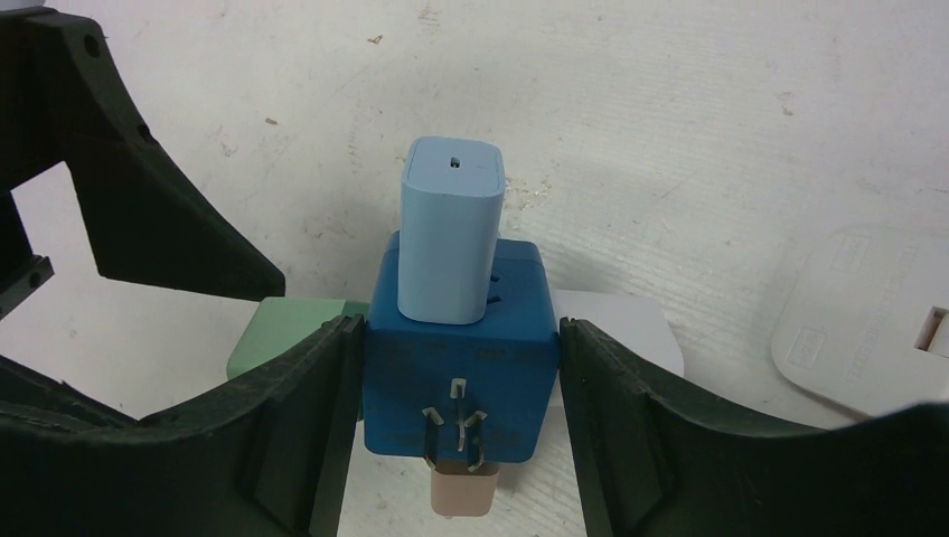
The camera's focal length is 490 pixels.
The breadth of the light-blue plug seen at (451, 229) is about 1.0 inches.
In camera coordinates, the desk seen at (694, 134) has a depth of 8.8 inches.
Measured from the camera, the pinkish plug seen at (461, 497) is 7.3 inches away.
